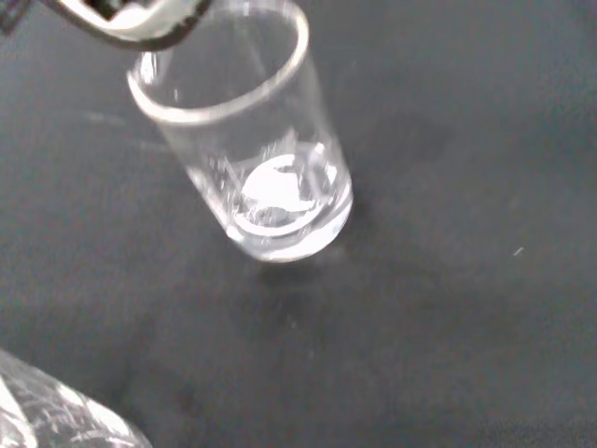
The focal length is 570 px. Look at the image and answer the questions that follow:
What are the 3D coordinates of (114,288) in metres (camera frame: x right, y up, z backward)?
(-0.093, -0.032, -0.284)

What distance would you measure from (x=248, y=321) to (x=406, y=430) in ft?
0.268

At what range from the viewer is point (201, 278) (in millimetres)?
273

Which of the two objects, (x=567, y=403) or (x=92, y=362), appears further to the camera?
(x=92, y=362)

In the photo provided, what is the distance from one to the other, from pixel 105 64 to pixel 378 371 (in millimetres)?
299

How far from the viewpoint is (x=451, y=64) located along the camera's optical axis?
1.027 feet

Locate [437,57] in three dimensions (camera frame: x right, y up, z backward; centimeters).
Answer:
(7.6, 9.3, -31.9)

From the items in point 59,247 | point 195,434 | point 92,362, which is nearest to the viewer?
point 195,434

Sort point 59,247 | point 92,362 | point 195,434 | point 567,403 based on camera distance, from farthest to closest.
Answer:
point 59,247 > point 92,362 > point 195,434 > point 567,403

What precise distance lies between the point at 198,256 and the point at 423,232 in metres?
0.109

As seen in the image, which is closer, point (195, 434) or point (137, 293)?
point (195, 434)

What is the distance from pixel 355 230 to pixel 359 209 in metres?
0.012

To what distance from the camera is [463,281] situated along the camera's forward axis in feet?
0.775

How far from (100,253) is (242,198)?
0.340ft

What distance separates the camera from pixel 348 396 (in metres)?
0.221

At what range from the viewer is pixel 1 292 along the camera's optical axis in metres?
0.304

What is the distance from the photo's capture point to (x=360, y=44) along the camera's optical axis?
34.3cm

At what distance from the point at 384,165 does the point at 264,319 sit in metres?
0.098

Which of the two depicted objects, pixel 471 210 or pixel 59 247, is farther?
pixel 59 247

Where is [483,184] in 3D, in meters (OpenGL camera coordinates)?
(0.084, 0.019, -0.262)

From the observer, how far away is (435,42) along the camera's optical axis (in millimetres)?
327

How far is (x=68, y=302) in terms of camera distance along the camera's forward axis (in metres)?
0.287

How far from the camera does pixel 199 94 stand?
252mm
